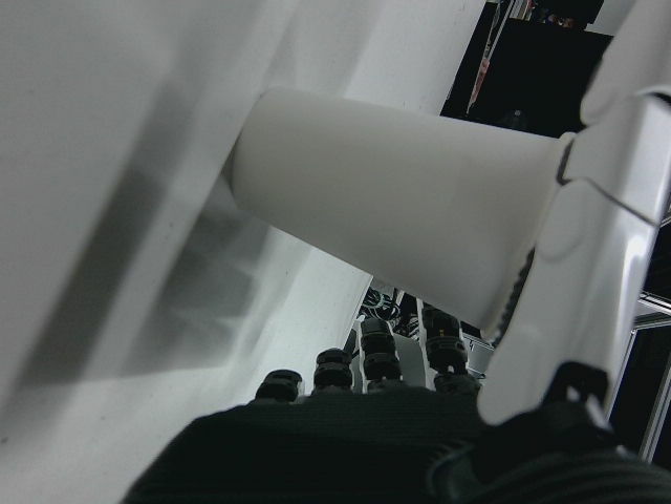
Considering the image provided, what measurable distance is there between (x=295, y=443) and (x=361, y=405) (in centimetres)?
1.7

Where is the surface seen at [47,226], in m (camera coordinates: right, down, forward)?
(-0.065, -0.007, 0.109)

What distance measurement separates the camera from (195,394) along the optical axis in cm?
21.8

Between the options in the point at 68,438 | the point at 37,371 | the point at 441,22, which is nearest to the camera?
the point at 37,371

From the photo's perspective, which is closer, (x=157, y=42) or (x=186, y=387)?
(x=157, y=42)

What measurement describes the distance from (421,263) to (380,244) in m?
0.015

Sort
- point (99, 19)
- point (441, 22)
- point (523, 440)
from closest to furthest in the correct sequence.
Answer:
point (523, 440) → point (99, 19) → point (441, 22)

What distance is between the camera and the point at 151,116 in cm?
12.7

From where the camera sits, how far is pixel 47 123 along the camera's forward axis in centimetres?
10.0

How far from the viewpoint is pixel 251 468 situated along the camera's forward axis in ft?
0.265

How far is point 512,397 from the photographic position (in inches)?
3.04

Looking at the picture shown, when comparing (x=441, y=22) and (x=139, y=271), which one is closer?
(x=139, y=271)

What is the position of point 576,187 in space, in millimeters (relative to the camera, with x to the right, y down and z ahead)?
(40, -11, 80)

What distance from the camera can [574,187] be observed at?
8.1 centimetres

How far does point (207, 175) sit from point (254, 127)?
0.025 meters

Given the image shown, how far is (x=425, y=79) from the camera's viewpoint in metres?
0.436

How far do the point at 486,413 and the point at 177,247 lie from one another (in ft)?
0.381

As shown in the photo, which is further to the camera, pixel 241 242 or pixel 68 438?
pixel 241 242

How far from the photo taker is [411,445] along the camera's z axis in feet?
0.272

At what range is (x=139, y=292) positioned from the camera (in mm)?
151

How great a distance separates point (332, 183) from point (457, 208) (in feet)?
0.137

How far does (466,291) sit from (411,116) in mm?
62

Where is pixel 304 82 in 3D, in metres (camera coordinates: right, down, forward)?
(-0.014, -0.073, 0.206)
